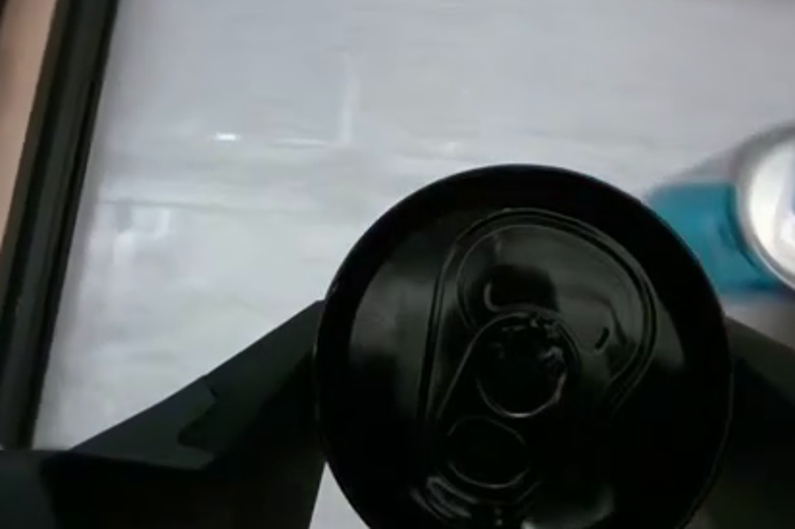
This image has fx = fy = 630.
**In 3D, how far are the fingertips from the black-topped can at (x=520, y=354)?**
Approx. 1.0 in

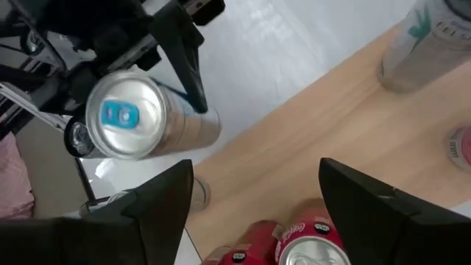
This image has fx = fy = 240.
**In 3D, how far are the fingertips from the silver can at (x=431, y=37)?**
Approx. 6.1 in

